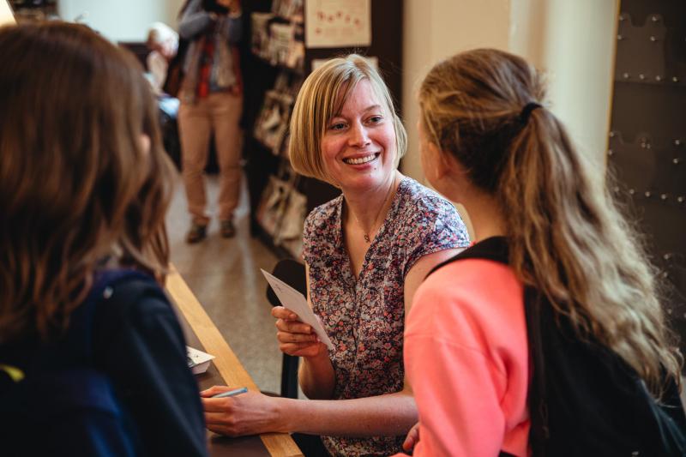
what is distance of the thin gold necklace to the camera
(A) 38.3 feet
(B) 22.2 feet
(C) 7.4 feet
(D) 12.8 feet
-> (C) 7.4 feet
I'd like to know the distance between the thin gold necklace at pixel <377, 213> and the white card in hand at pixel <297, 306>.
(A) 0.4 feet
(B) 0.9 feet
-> (B) 0.9 feet
